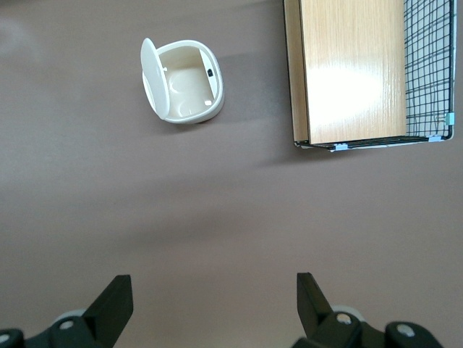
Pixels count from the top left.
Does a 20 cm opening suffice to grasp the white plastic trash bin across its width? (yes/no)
yes
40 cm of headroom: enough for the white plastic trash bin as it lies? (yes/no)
yes
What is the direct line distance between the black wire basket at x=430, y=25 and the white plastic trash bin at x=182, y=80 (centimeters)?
43.8 cm
